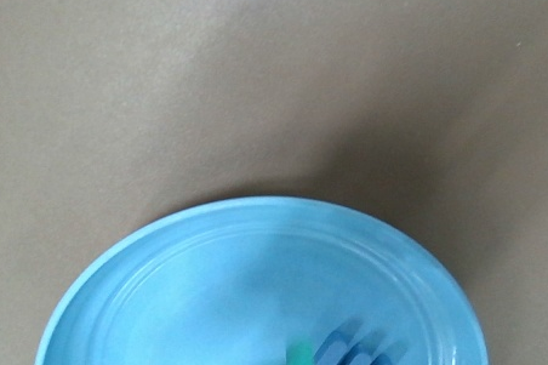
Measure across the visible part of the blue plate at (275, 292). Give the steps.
Real size ~ 18.6 cm
Edge pixels: (38, 352), (485, 352)
Size in pixels = 485 - 38 = 447 px
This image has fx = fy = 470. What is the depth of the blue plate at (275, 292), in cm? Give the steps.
Depth = focal length * real size / size in pixels = 470 * 18.6 / 447 = 19.6 cm
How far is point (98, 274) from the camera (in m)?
0.183
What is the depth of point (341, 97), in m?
0.191
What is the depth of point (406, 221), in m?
0.210
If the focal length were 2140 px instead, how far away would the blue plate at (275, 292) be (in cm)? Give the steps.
Depth = focal length * real size / size in pixels = 2140 * 18.6 / 447 = 89.0 cm
